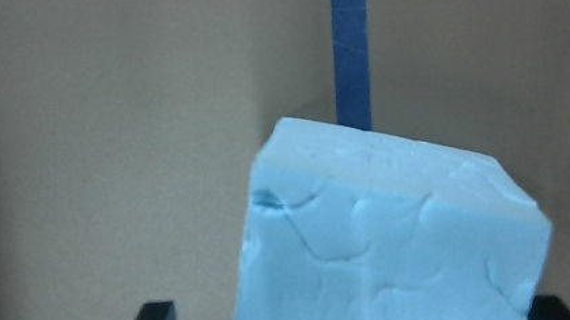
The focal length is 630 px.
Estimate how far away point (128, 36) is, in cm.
18.5
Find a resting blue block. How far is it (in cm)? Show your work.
Pixel: (393, 256)
Edge pixels: (241, 265), (529, 308)
Size in the image = √((529 − 241)² + (308 − 265)²) = 291 px
Physical size ≈ 5.6 cm
Distance from the camera = focal length × physical size ÷ size in the image = 630 × 5.6 ÷ 291 = 12.1 cm
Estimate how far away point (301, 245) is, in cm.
12.2
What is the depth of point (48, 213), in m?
0.196
